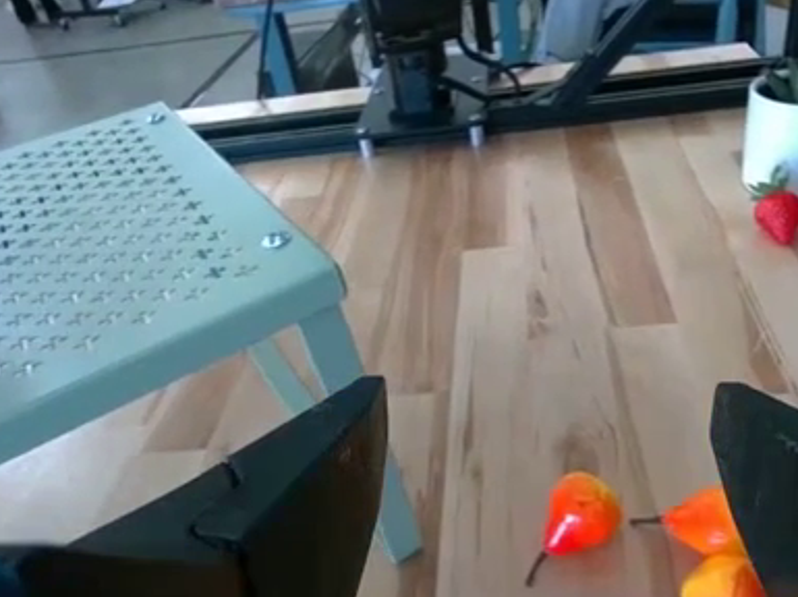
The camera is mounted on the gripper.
Input: What depth would a depth sensor at the camera report for the strawberry, in cm?
Output: About 43.9 cm
Input: How far to the left or right of where the gripper is pointing is the strawberry, in cm?
Output: Right: 18.1 cm
